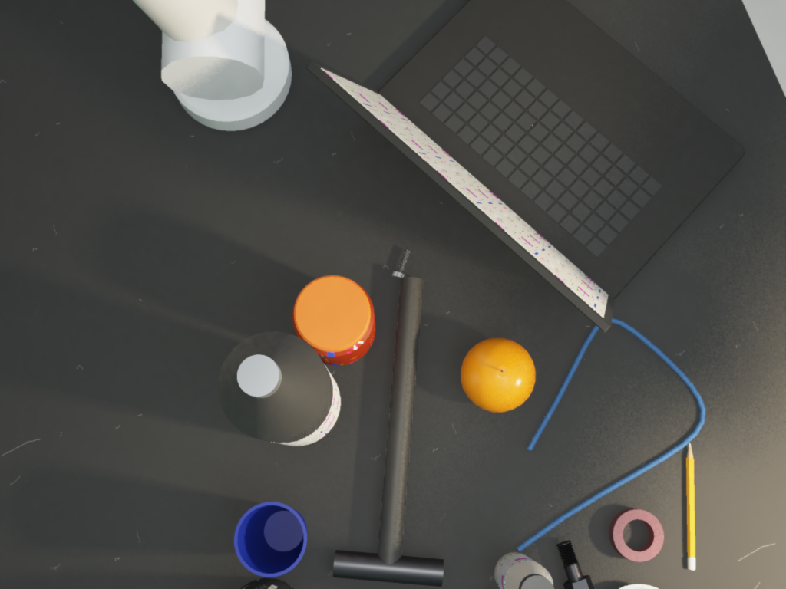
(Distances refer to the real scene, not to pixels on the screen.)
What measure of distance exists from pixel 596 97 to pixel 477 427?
1.297 ft

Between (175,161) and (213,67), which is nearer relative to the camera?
(213,67)

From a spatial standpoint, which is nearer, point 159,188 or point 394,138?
point 394,138

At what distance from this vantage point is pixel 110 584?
894 millimetres

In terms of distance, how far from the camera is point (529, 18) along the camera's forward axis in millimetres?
1004

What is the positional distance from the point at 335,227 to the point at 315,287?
140 mm

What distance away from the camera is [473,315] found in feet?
3.114

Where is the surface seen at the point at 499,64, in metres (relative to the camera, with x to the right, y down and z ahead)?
(0.121, -0.262, 0.993)

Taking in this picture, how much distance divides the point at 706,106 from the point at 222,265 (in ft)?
1.894

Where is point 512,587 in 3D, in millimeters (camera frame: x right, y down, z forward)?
(108, 267, 792)

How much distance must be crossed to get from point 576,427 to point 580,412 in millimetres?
17

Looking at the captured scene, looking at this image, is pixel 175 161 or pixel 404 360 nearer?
pixel 404 360

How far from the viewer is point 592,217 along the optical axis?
37.70 inches

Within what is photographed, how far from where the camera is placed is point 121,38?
3.315 ft

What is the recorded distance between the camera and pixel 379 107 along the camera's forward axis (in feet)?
2.815

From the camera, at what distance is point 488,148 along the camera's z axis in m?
0.974

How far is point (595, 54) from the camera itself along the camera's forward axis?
3.268 feet
